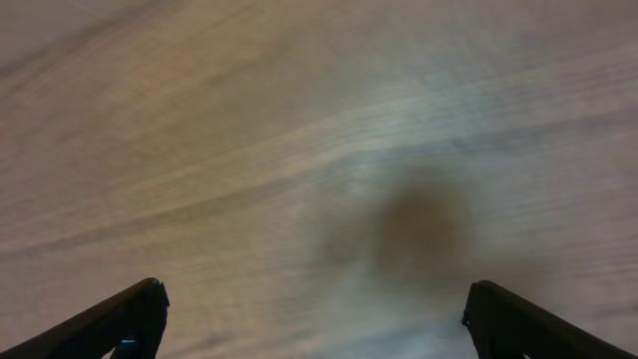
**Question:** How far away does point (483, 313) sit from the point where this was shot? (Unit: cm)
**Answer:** 8.6 cm

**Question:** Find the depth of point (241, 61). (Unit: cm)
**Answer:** 22.4 cm

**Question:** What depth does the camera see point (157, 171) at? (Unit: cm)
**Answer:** 24.3 cm

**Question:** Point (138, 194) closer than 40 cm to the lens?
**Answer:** yes

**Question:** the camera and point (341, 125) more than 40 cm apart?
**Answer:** no

